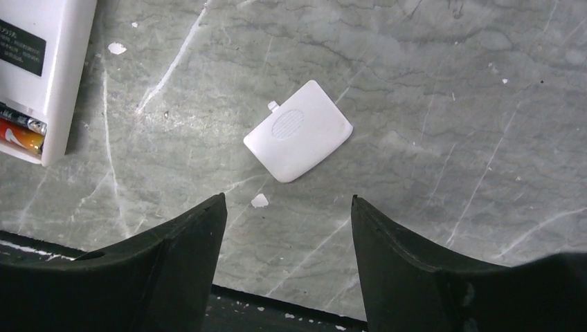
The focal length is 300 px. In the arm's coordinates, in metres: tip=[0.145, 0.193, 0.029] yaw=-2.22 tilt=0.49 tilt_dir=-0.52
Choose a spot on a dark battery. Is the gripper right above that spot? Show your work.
Dark battery: pixel (11, 115)
Where the gripper would land: (291, 182)
Gap right in the image ≈ -0.136 m
Gap up in the image ≈ 0.041 m
Image right, in the arm's axes = (cos(yaw), sin(yaw)) = (cos(-2.22), sin(-2.22)) = (-0.605, -0.797)
Image up, in the arm's axes = (-sin(yaw), cos(yaw)) = (0.797, -0.605)
Move = gap right * image right + gap up * image up = -0.136 * (-0.605, -0.797) + 0.041 * (0.797, -0.605) = (0.115, 0.084) m
New position = tip + move = (0.145, 0.193) + (0.115, 0.084) = (0.260, 0.277) m
Distance to move = sqrt(0.115^2 + 0.084^2) = 0.142 m
Lined up (within 0.02 m)? 0.142 >= 0.02, so no
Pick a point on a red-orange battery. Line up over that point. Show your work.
Red-orange battery: pixel (17, 135)
Where the gripper would land: (291, 182)
Gap right in the image ≈ -0.137 m
Gap up in the image ≈ 0.032 m
Image right, in the arm's axes = (cos(yaw), sin(yaw)) = (cos(-2.22), sin(-2.22)) = (-0.605, -0.797)
Image up, in the arm's axes = (-sin(yaw), cos(yaw)) = (0.797, -0.605)
Move = gap right * image right + gap up * image up = -0.137 * (-0.605, -0.797) + 0.032 * (0.797, -0.605) = (0.108, 0.090) m
New position = tip + move = (0.145, 0.193) + (0.108, 0.090) = (0.253, 0.283) m
Distance to move = sqrt(0.108^2 + 0.090^2) = 0.141 m
Lined up to begin with (within 0.02 m)? 0.141 >= 0.02, so no
